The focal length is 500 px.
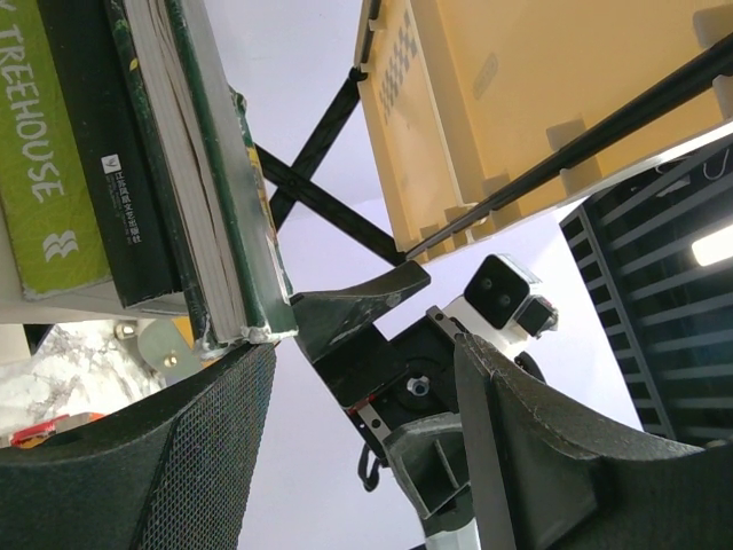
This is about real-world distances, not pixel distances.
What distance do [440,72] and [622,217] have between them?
2756 mm

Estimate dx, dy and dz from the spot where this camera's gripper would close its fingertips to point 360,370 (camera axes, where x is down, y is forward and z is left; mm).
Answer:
(42, 175, 3)

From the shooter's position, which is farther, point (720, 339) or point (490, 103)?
point (720, 339)

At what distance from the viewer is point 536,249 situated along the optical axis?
1.150 meters

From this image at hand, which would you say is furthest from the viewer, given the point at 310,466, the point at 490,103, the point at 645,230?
the point at 645,230

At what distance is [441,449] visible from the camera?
248mm

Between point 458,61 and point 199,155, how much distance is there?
24.9 cm

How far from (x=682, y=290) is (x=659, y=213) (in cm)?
39.8

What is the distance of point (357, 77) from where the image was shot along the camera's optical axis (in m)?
0.557

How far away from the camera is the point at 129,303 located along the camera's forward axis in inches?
4.56

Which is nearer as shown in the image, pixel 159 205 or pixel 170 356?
pixel 159 205

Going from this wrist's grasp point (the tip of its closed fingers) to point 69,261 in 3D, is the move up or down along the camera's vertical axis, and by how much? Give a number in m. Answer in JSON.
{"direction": "up", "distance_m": 0.024}

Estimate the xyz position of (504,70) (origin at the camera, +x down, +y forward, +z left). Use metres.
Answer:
(-0.108, 0.259, -0.073)

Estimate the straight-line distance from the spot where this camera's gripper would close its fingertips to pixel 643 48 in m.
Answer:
0.133

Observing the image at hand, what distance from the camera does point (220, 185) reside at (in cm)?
11.3

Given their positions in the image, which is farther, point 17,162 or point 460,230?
point 460,230

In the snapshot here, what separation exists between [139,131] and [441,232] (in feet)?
0.962

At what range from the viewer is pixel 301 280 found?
113.2cm

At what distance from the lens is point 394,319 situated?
1103mm

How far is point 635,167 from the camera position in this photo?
174mm

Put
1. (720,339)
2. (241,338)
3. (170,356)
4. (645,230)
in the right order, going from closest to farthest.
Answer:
(241,338), (170,356), (720,339), (645,230)

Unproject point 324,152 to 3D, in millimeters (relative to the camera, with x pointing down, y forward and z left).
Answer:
(-138, 569, 47)

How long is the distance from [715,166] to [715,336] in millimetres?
776

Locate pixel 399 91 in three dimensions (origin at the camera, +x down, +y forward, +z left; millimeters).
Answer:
(-168, 456, -30)

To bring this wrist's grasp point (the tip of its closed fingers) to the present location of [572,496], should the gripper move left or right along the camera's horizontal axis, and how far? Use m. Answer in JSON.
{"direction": "right", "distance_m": 0.026}

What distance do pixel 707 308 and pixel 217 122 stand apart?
105.30 inches

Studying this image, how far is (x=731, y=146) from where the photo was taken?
1978 mm
